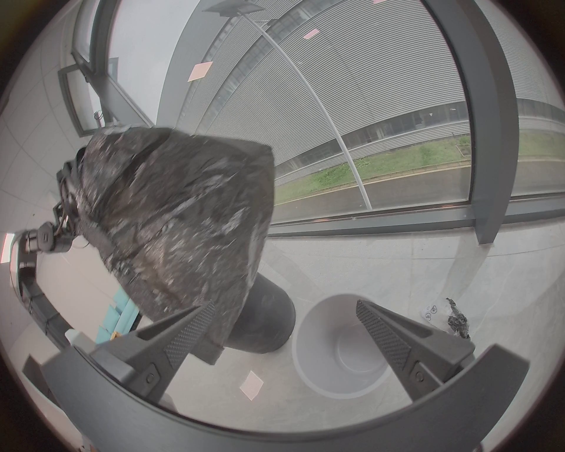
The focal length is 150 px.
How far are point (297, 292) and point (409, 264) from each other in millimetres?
481

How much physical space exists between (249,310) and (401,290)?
1.652ft

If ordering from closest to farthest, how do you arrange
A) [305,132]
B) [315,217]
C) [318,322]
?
[318,322] → [305,132] → [315,217]

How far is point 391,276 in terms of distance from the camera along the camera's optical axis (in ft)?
1.518

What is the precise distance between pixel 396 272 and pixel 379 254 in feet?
0.348

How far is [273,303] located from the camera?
0.479 m

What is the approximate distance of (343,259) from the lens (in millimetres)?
638

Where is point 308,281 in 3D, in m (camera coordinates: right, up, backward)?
(0.122, -0.253, -0.675)

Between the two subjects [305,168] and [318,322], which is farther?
[305,168]

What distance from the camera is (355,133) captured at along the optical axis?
42.8cm

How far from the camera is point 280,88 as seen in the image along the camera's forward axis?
1.271 feet

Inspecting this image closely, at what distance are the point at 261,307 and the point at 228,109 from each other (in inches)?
29.83

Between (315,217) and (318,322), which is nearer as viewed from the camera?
(318,322)

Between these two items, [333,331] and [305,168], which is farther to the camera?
[305,168]

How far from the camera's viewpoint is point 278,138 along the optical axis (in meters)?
0.558

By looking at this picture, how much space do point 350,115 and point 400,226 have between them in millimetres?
458

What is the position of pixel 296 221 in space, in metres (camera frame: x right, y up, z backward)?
(0.089, 0.031, -0.951)

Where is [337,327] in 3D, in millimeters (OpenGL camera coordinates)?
(160, -294, -380)

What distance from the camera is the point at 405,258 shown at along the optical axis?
18.34 inches

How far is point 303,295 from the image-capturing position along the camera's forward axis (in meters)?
0.641

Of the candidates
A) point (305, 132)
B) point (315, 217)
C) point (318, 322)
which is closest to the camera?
point (318, 322)

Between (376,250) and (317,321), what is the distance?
15.69 inches

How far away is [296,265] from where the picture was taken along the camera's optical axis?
0.782 meters
